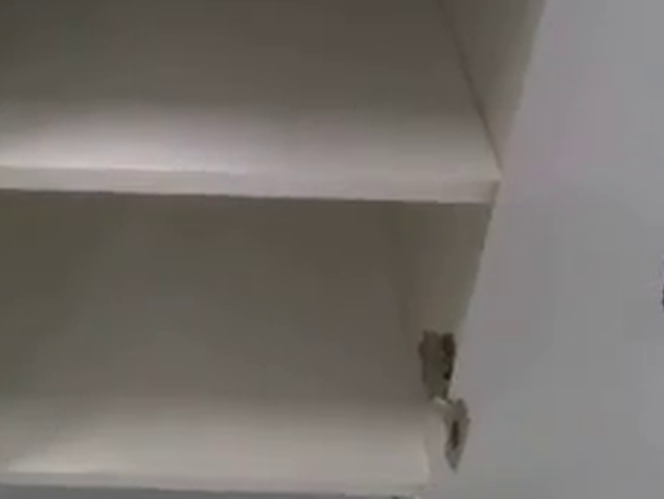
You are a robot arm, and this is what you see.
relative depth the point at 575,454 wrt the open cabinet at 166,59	-145 millimeters
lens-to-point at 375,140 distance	598 millimeters
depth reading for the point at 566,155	505 millimeters
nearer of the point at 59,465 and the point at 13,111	the point at 13,111
